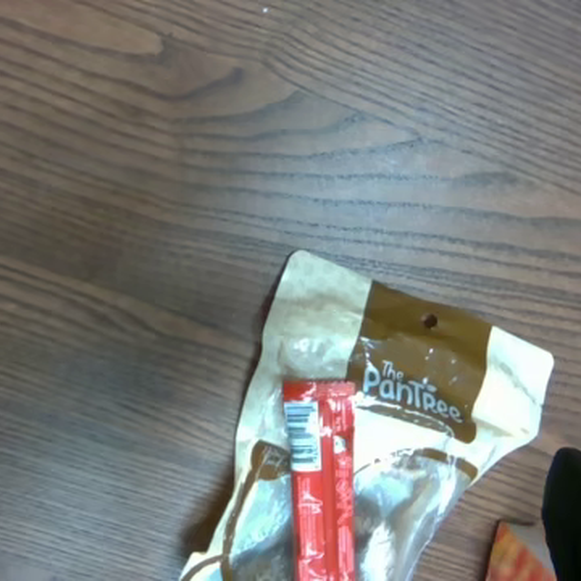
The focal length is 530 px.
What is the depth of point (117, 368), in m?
0.267
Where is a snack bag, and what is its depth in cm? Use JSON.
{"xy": [449, 378], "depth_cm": 25.7}
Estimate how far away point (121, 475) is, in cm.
27.6
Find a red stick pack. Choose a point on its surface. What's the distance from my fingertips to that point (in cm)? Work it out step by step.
Where the fingertips would meet: at (255, 478), depth: about 9.5 cm
Red stick pack: at (317, 401), depth: about 24.4 cm
Forward = object depth - fingertip depth = 24.4 - 9.5 = 14.9 cm
Right of the fingertips: about 2.7 cm
Down from the fingertips: about 1.6 cm
Straight-line distance = sqrt(forward^2 + right^2 + down^2) = sqrt(14.9^2 + 2.7^2 + 1.6^2) = 15.2 cm
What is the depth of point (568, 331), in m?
0.278
